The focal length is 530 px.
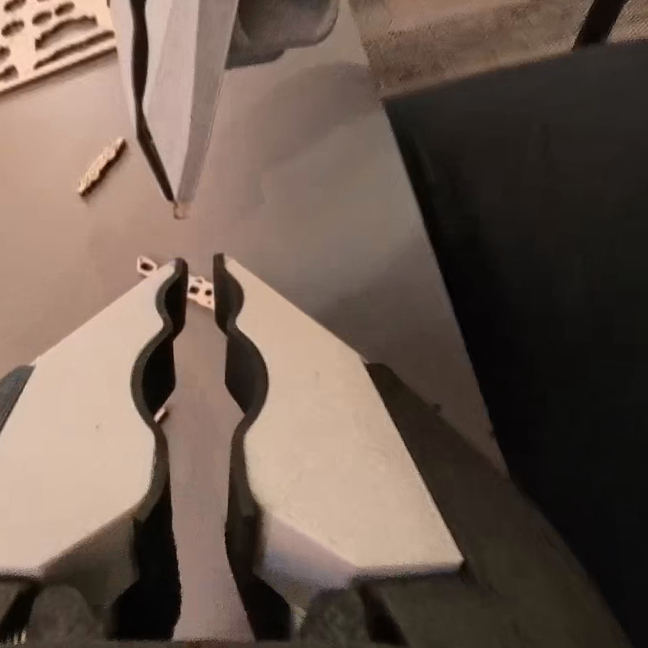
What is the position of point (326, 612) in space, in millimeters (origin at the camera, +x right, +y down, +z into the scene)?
(-1, 31, 60)

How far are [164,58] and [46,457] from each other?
0.346 feet

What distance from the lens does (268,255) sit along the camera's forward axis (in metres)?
0.20

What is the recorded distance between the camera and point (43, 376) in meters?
0.08

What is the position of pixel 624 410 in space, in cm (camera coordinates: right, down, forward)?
(8.0, 2.4, 17.6)

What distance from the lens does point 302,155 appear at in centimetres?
21.8

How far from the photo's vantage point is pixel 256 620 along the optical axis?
15.0 cm

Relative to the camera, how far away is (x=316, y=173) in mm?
214

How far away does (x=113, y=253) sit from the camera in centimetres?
20.2

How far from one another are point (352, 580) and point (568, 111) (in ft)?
0.70

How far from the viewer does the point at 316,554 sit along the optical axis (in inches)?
2.63

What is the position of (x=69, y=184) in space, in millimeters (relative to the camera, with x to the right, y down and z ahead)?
(-116, -64, 217)

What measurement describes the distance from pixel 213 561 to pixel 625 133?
20.5 cm

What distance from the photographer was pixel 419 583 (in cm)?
6.6

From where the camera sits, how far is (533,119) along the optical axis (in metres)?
0.22
